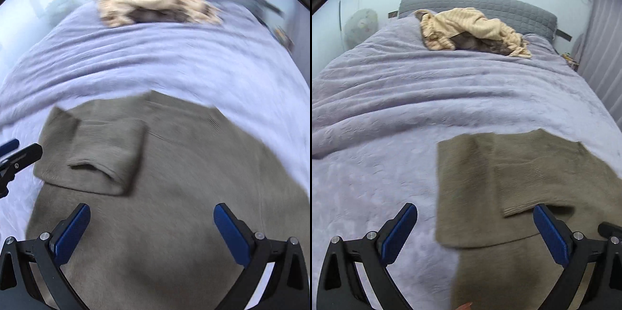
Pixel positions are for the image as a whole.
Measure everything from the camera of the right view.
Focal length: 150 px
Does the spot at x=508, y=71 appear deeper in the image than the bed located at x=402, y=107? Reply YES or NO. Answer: YES
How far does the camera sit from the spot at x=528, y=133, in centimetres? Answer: 27.2
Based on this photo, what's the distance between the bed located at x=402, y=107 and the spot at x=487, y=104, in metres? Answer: 0.179
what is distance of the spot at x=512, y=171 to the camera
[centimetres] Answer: 22.5
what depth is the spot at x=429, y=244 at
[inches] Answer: 6.4
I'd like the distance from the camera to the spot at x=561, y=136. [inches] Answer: 11.5
